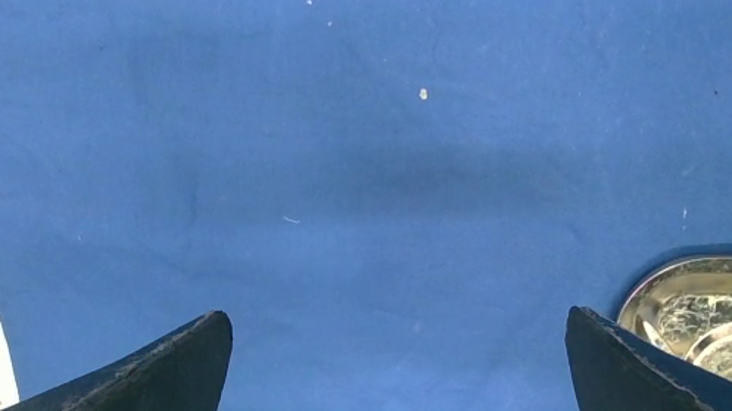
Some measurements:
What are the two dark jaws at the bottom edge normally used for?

Gripping and picking up objects

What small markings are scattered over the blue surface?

Pale specks and bits of lint

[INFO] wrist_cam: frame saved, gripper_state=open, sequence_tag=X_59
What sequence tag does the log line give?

X_59

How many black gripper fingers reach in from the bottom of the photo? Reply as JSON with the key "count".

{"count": 2}

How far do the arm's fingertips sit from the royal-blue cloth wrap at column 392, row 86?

0.10 m.

